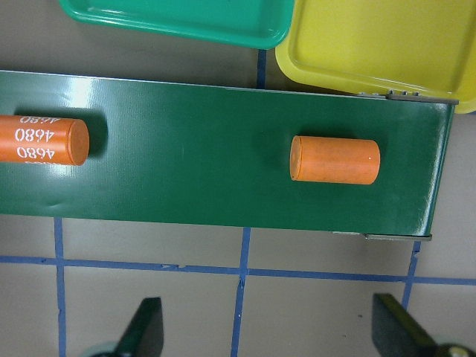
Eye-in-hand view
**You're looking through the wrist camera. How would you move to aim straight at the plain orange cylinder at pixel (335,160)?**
Right by 81mm, up by 55mm.

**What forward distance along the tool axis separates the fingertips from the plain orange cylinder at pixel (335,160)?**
186mm.

